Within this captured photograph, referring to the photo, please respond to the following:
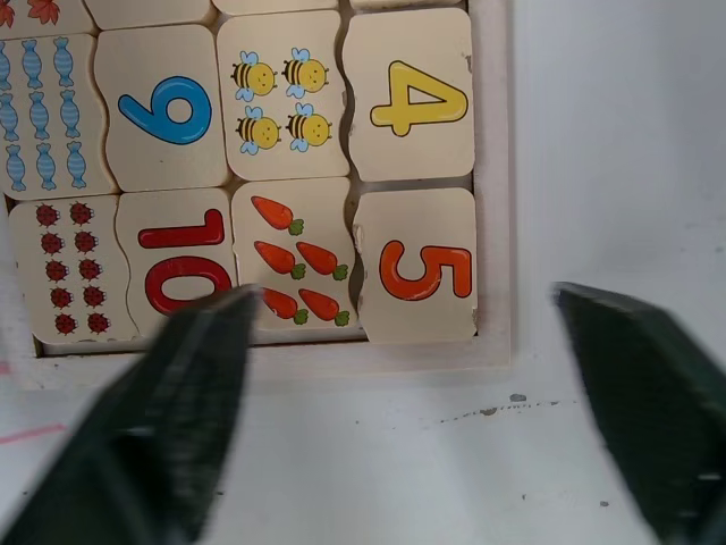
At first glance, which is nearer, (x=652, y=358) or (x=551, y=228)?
(x=652, y=358)

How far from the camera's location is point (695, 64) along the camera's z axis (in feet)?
0.318

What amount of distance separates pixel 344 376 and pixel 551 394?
5.4cm

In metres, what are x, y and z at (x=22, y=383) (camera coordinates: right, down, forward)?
(-0.095, 0.031, 0.122)

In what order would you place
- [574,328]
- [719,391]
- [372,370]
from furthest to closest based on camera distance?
1. [372,370]
2. [574,328]
3. [719,391]

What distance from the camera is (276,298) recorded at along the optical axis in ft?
0.356

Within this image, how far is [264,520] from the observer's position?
0.417 ft

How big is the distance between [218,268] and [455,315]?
0.059 metres

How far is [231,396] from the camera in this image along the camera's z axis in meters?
0.082

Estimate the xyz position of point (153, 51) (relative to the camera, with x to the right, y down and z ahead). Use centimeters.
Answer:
(-4.7, -4.9, 9.8)

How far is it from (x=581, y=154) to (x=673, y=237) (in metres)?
0.030

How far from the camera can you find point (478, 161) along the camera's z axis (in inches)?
4.05

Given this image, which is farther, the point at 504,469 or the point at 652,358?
the point at 504,469

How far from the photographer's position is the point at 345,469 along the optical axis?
123mm

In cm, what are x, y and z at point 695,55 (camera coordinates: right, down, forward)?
(7.4, -4.8, 9.6)

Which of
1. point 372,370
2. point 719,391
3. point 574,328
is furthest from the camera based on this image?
point 372,370

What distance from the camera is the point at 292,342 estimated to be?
11.4 cm

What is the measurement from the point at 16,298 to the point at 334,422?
90 millimetres

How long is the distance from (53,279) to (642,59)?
150 mm

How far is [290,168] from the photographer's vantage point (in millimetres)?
103

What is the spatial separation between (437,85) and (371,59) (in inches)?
0.62

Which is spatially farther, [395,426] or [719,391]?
[395,426]

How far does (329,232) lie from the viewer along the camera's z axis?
0.106 m
